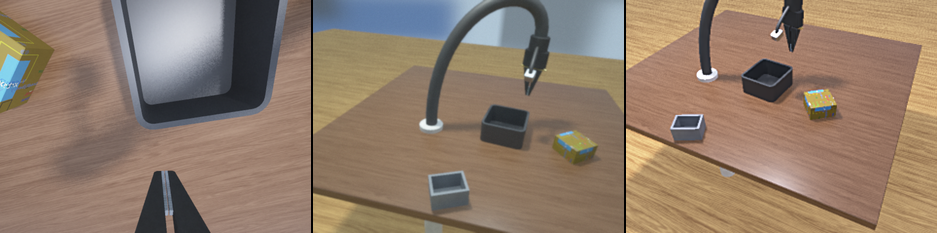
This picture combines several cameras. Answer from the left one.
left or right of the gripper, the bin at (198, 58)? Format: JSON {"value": "right"}
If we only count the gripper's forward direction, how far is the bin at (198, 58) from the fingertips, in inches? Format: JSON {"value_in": 5.4}
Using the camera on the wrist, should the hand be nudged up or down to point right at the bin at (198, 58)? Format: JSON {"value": "up"}
